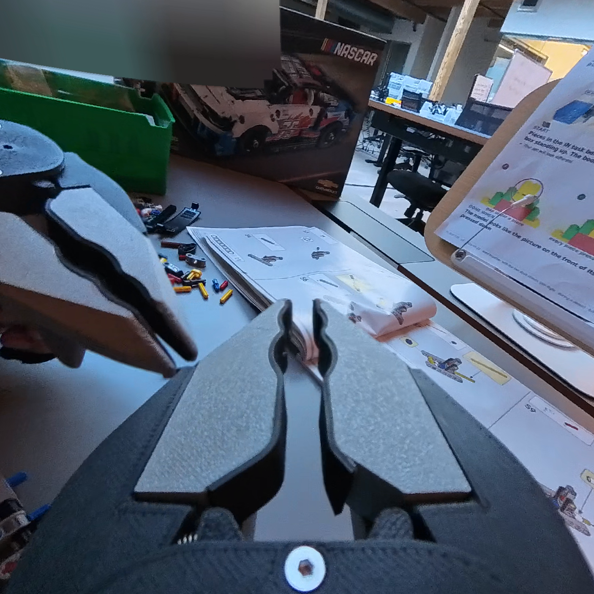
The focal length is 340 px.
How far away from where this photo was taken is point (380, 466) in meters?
0.065

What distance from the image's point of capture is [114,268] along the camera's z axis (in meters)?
0.145

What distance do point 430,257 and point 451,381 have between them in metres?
0.329

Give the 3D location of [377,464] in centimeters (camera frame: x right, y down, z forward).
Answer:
(1.7, 3.4, 6.5)

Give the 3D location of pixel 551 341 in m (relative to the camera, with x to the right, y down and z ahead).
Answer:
(0.320, 0.058, 0.416)

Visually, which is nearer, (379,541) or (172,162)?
(379,541)

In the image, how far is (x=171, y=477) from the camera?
63 mm

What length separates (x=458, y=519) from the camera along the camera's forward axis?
0.055 metres

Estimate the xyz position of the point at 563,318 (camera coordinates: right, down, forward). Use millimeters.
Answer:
(254, 23, 318)

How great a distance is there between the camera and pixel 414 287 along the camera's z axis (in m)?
0.406

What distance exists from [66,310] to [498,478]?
141 mm

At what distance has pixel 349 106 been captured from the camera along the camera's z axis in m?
0.672

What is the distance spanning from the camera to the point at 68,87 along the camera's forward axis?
57.6cm

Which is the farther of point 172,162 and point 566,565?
point 172,162

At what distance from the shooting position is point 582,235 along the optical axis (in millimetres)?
344

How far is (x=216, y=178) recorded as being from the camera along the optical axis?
67.5 centimetres

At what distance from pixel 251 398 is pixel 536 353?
42.8cm

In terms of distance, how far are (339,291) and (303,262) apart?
88mm

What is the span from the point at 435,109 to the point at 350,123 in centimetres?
355.3

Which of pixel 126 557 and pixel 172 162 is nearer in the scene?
pixel 126 557

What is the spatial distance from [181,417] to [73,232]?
0.112 m
